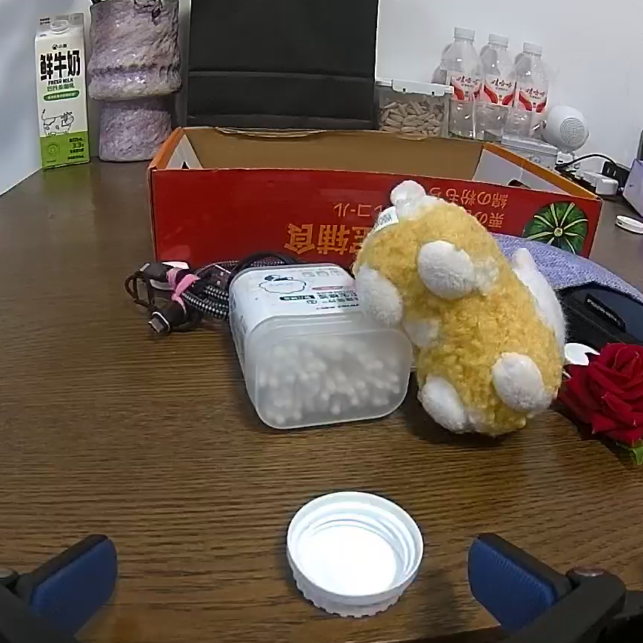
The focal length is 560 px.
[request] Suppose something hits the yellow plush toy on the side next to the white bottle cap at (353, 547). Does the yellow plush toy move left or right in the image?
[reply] right
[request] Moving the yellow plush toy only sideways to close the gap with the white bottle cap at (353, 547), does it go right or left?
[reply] left
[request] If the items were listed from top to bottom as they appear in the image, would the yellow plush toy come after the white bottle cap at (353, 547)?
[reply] no
